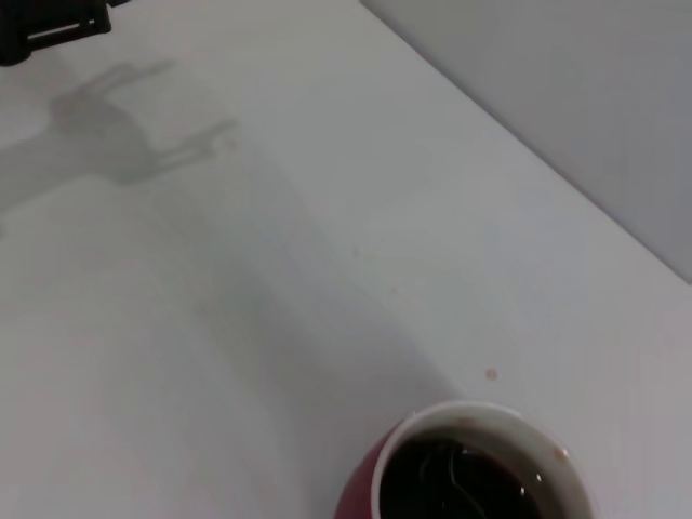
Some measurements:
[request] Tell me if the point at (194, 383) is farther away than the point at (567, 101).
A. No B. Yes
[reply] A.
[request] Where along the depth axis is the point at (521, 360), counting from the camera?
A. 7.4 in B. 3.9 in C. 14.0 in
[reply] C.
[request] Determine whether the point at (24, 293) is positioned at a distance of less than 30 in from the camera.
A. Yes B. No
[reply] A.
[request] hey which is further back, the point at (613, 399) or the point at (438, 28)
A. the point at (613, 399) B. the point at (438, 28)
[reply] B.
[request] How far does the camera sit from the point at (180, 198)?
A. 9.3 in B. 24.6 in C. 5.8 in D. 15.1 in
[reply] D.
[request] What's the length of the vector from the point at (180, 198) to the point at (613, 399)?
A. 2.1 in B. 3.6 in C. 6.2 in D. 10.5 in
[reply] D.
